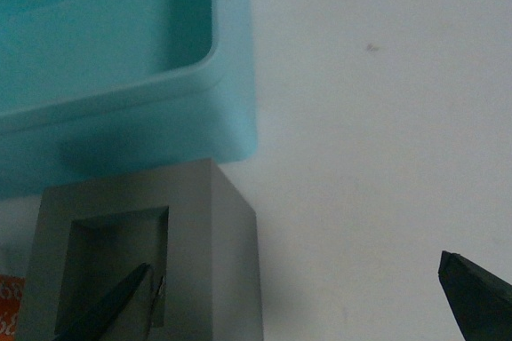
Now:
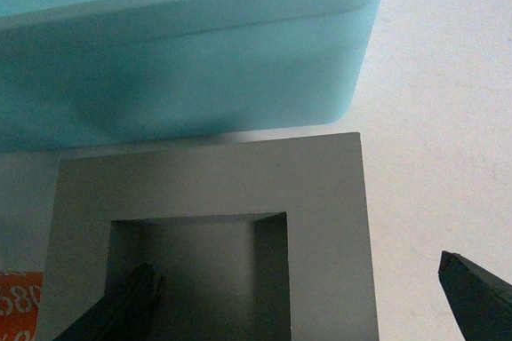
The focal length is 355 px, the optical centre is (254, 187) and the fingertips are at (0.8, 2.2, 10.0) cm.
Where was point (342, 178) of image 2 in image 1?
[200, 184]
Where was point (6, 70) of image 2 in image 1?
[18, 136]
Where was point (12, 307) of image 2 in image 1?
[11, 294]
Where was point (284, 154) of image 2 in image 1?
[169, 173]
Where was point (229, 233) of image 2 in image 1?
[147, 227]
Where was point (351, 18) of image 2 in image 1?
[211, 93]
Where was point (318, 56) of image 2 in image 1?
[205, 116]
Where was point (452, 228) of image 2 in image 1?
[328, 227]
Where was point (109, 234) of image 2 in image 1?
[70, 229]
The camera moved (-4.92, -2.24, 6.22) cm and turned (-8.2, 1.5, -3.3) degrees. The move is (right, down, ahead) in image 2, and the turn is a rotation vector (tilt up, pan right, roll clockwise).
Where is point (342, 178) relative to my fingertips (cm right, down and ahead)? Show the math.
Same point in image 1: (200, 184)
Lens distortion: small
With the camera's turn undone = (200, 184) rotated by (8.2, -1.5, 3.3) degrees = (191, 129)
Shift in x = 191 − 342 = -151 px
Pixels from centre = 191 − 254 = -63 px
Depth = (focal length × move right − pixels from centre × move ahead) / shift = (355 × (-4.92) − (-63) × 6.22) / (-151) = (-1746.6 − (-391.86)) / (-151) = -1354.74 / (-151) = 9.0 cm
Right of the camera = (x − centre x) × depth / focal length = (342 − 254) × 9.0 / 355 = 2.2 cm
Down from the camera = (y − centre y) × depth / focal length = (178 − 187) × 9.0 / 355 = -0.2 cm
Offset = (right, down, depth) − fingertips = (2.2, -0.2, 9.0) − (0.8, 2.2, 10.0) = (1.4, -2.4, -1.0) cm
Would the fingertips close on that exact spot? no
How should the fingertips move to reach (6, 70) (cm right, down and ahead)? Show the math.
Same point in image 1: (18, 136)
Lens distortion: small, but the point shifts too little to triangulate reliably
Depth ≈ 11.6 cm
Right of the camera = (x − centre x) × depth / focal length = (6 − 254) × 11.6 / 355 = -8.1 cm
Down from the camera = (y − centre y) × depth / focal length = (70 − 187) × 11.6 / 355 = -3.8 cm
Offset = (right, down, depth) − fingertips = (-8.1, -3.8, 11.6) − (0.8, 2.2, 10.0) = (-8.9, -6.0, 1.6) cm
Would the fingertips close on that exact spot? no
